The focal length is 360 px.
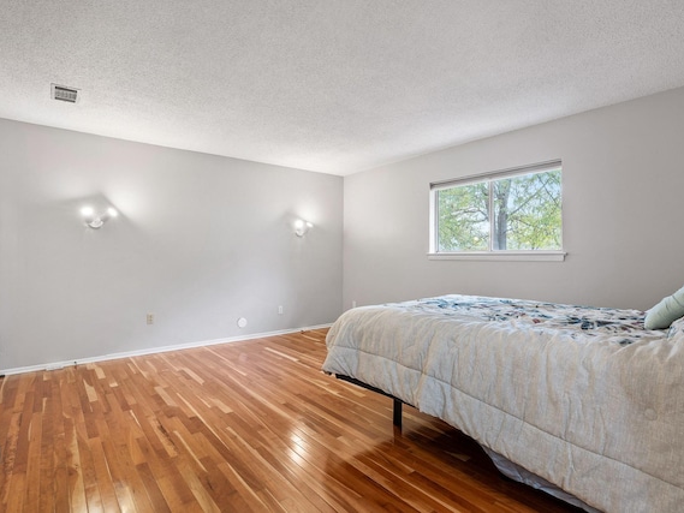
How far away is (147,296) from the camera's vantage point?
4140mm

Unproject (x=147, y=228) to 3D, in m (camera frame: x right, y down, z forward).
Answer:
(-2.27, -0.32, 4.14)

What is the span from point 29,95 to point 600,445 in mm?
4366

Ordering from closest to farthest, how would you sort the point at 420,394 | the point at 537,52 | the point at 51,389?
1. the point at 420,394
2. the point at 537,52
3. the point at 51,389

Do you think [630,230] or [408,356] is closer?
[408,356]

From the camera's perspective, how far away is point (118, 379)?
129 inches

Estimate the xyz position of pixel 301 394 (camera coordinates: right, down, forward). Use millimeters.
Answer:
(-342, 1136, 2979)

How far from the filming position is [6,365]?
3.35 meters

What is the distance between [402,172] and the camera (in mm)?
5032

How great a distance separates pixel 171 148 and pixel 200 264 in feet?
4.78

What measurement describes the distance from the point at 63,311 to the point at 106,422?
73.0 inches

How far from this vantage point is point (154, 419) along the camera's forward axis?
8.08ft

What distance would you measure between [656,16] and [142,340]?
16.6 ft

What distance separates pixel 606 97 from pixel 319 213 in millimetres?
3681

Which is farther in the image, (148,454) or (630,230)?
(630,230)

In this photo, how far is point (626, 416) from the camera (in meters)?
1.40

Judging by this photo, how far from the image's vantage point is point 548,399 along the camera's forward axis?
5.21ft

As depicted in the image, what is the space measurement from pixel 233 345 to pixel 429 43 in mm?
3863

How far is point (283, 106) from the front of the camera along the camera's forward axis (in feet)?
10.5

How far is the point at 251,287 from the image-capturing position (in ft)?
16.3

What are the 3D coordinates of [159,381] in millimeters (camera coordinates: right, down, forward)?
(-1653, 1128, 3211)

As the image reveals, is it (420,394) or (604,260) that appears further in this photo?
(604,260)

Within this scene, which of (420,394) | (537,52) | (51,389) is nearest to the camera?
(420,394)
